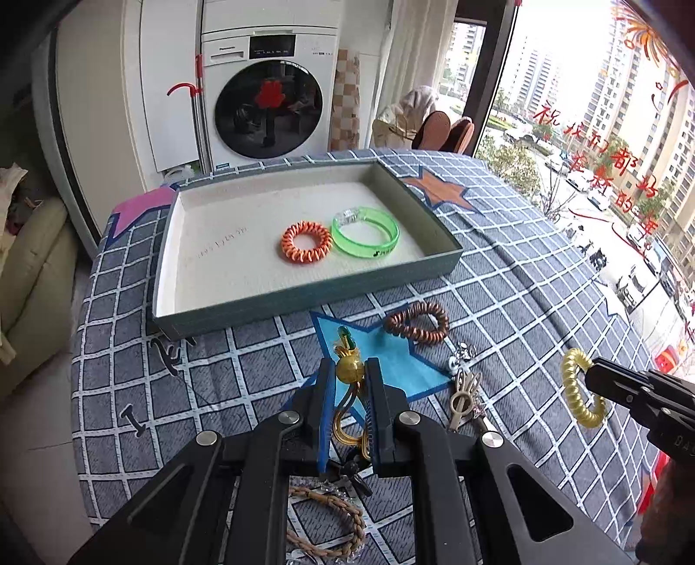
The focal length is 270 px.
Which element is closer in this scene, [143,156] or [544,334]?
[544,334]

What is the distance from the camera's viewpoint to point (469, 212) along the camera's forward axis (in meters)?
0.376

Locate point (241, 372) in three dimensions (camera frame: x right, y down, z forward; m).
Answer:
(-0.082, 0.056, 0.185)

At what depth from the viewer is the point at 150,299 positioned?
0.211 meters

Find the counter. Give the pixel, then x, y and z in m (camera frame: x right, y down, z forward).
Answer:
[521, 304], at (0.197, 0.008, 0.264)

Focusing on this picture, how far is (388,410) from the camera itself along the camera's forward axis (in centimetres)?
8.3

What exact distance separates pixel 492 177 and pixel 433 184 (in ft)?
0.676

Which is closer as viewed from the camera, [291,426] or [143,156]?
[291,426]

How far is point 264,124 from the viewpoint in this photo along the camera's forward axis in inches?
38.12

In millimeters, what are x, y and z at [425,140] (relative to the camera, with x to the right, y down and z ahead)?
(265, -558, 812)

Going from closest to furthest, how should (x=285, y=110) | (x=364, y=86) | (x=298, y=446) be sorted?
1. (x=298, y=446)
2. (x=285, y=110)
3. (x=364, y=86)

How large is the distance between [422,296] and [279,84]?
3.772ft

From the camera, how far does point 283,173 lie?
1.068ft

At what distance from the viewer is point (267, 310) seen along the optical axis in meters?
0.207

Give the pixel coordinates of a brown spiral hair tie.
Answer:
[416, 323]

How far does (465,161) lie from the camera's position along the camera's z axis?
0.536 m

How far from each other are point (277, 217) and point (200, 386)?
20.9 centimetres

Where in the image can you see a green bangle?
(366,231)

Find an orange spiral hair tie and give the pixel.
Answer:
(306, 241)

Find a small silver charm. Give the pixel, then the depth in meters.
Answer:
(461, 354), 0.215 meters

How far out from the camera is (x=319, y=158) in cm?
42.4

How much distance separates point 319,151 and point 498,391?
4.473 feet

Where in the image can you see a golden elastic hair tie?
(351,370)
